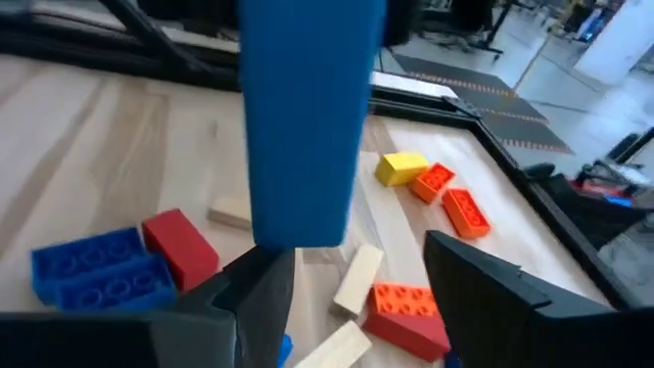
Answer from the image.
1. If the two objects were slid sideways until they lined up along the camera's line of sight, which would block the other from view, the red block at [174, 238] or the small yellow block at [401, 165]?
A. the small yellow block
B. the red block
B
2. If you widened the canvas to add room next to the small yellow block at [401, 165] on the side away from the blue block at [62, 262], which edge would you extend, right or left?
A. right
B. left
A
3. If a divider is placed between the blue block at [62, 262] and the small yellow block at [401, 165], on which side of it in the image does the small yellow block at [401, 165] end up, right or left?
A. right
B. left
A
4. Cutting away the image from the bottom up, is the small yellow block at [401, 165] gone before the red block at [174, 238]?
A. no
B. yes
A
